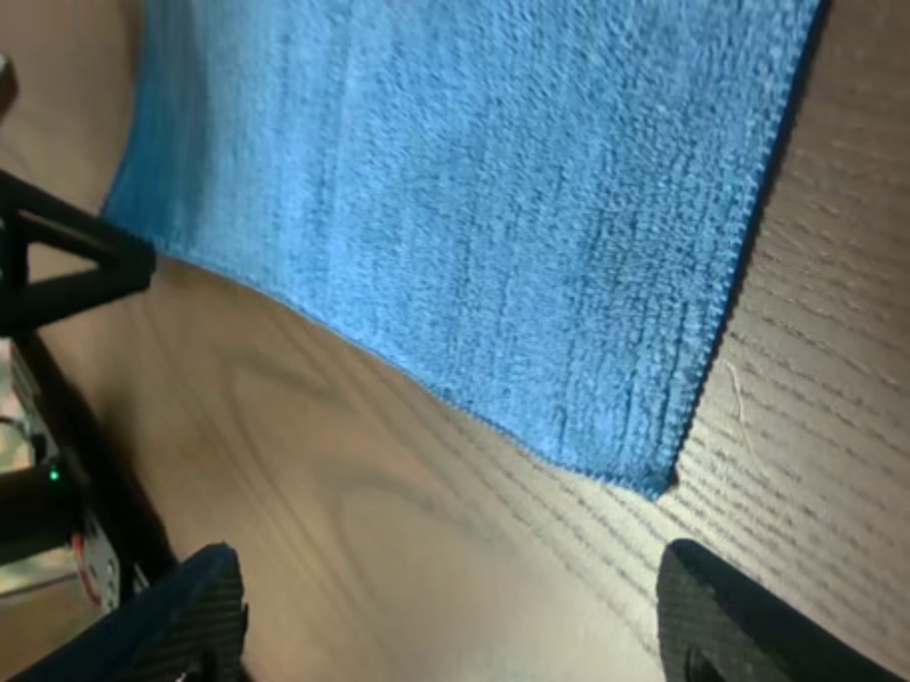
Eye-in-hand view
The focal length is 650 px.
What vertical jog, in the end effector's frame, puts the fingertips in line with the blue cloth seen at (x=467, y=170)?
(a) 4.3 cm down
(b) 4.3 cm up
b
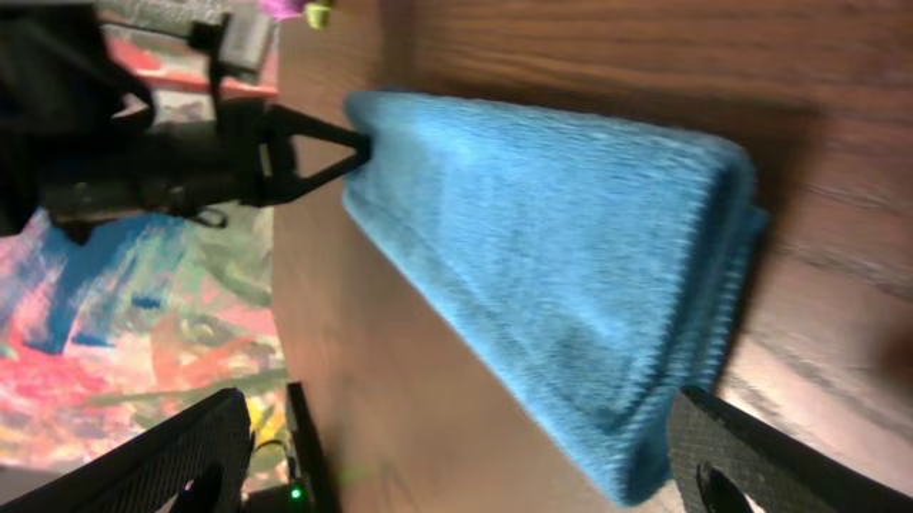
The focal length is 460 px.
What vertical jog, in the end effector's frame, puts the fingertips in line with the blue cloth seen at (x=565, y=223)?
1.9 cm up
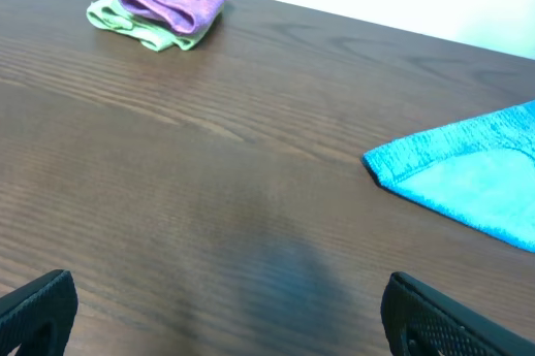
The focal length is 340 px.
What vertical jog, in the end effector's frame, puts the fingertips in line with the green cloth seen at (x=107, y=15)?
(a) 6.3 cm down
(b) 6.3 cm up
b
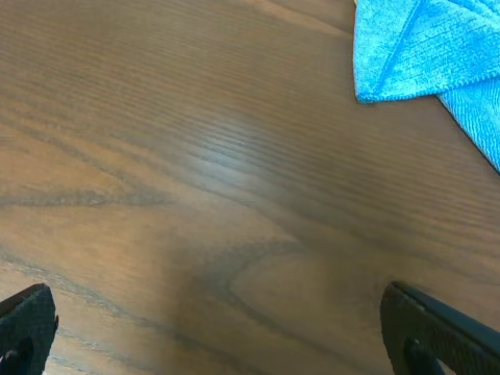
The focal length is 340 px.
What vertical jog, in the end effector's frame, puts the fingertips in line with the blue cloth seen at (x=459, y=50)?
(a) 6.0 cm down
(b) 6.0 cm up
b
